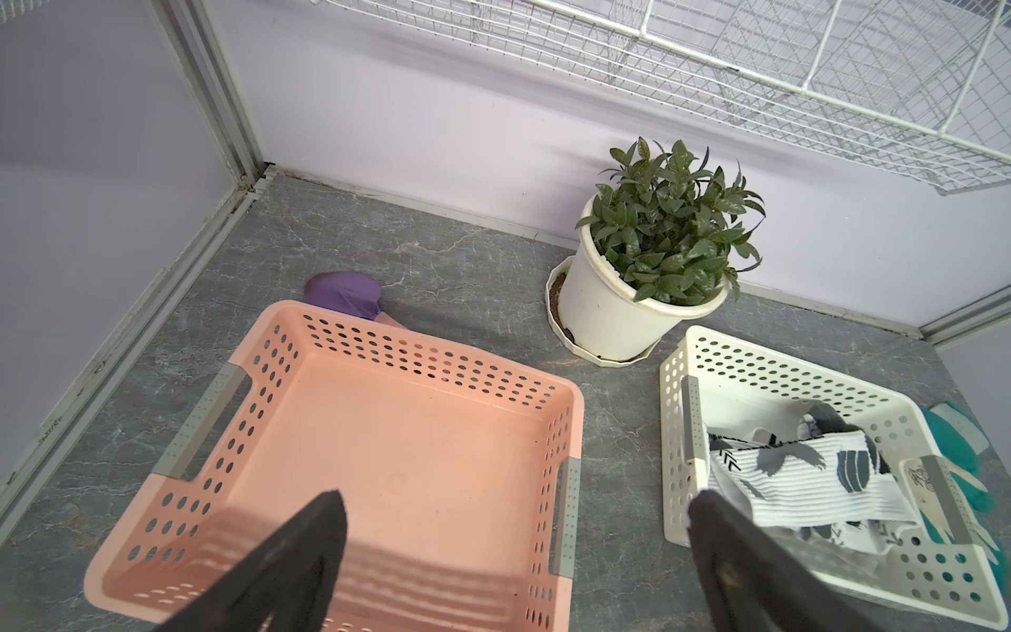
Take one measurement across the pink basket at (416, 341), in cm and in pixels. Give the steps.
True size ≈ 30.7 cm
Edges: (160, 457), (580, 482)
Size in the image = sqrt((580 - 160)^2 + (482 - 457)^2) = 421 px
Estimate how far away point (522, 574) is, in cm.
32.1
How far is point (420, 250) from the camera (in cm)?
48.9
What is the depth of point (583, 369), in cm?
44.6
